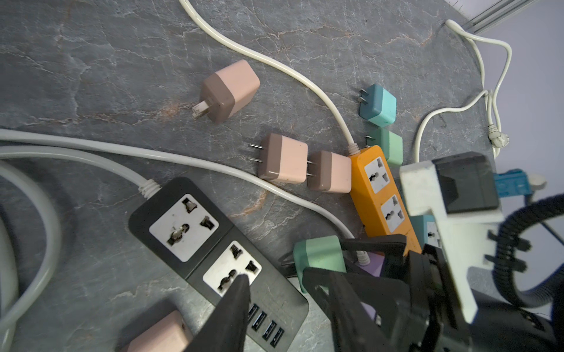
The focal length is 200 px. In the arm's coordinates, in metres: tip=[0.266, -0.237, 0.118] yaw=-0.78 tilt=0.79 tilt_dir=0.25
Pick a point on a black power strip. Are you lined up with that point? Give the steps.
Black power strip: at (213, 244)
Spot straight below the gripper: (240, 257)
Gap right in the picture ≈ -0.020 m
Gap up in the picture ≈ 0.011 m
Picture right, in the arm's axes = (cos(yaw), sin(yaw)) = (cos(-0.78), sin(-0.78)) = (0.711, -0.703)
Picture up, in the arm's axes = (-sin(yaw), cos(yaw)) = (0.703, 0.711)
Move = gap right × picture right + gap up × picture up = -0.020 × (0.711, -0.703) + 0.011 × (0.703, 0.711) = (-0.006, 0.022) m
Target = tip + move = (0.266, -0.237) + (-0.006, 0.022) = (0.260, -0.215) m
Distance to move = √((-0.006)² + 0.022²) = 0.023 m
Lined up (within 0.02 m)? 0.023 ≥ 0.02, so no
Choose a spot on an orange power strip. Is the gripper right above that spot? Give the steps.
Orange power strip: at (378, 188)
Spot straight below the gripper: (240, 257)
Gap right in the picture ≈ 0.164 m
Gap up in the picture ≈ 0.059 m
Picture right, in the arm's axes = (cos(yaw), sin(yaw)) = (cos(-0.78), sin(-0.78)) = (0.711, -0.703)
Picture up, in the arm's axes = (-sin(yaw), cos(yaw)) = (0.703, 0.711)
Move = gap right × picture right + gap up × picture up = 0.164 × (0.711, -0.703) + 0.059 × (0.703, 0.711) = (0.158, -0.073) m
Target = tip + move = (0.266, -0.237) + (0.158, -0.073) = (0.424, -0.310) m
Distance to move = √(0.158² + (-0.073)²) = 0.174 m
Lined up (within 0.02 m)? 0.174 ≥ 0.02, so no
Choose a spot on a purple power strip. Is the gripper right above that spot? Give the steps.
Purple power strip: at (373, 264)
Spot straight below the gripper: (240, 257)
Gap right in the picture ≈ 0.159 m
Gap up in the picture ≈ -0.024 m
Picture right, in the arm's axes = (cos(yaw), sin(yaw)) = (cos(-0.78), sin(-0.78)) = (0.711, -0.703)
Picture up, in the arm's axes = (-sin(yaw), cos(yaw)) = (0.703, 0.711)
Move = gap right × picture right + gap up × picture up = 0.159 × (0.711, -0.703) + (-0.024) × (0.703, 0.711) = (0.096, -0.129) m
Target = tip + move = (0.266, -0.237) + (0.096, -0.129) = (0.362, -0.366) m
Distance to move = √(0.096² + (-0.129)²) = 0.161 m
Lined up (within 0.02 m)? 0.161 ≥ 0.02, so no
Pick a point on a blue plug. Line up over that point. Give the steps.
Blue plug: at (378, 104)
Spot straight below the gripper: (240, 257)
Gap right in the picture ≈ 0.179 m
Gap up in the picture ≈ 0.164 m
Picture right, in the arm's axes = (cos(yaw), sin(yaw)) = (cos(-0.78), sin(-0.78)) = (0.711, -0.703)
Picture up, in the arm's axes = (-sin(yaw), cos(yaw)) = (0.703, 0.711)
Move = gap right × picture right + gap up × picture up = 0.179 × (0.711, -0.703) + 0.164 × (0.703, 0.711) = (0.243, -0.009) m
Target = tip + move = (0.266, -0.237) + (0.243, -0.009) = (0.509, -0.246) m
Distance to move = √(0.243² + (-0.009)²) = 0.243 m
Already lined up (within 0.02 m)? 0.243 ≥ 0.02, so no
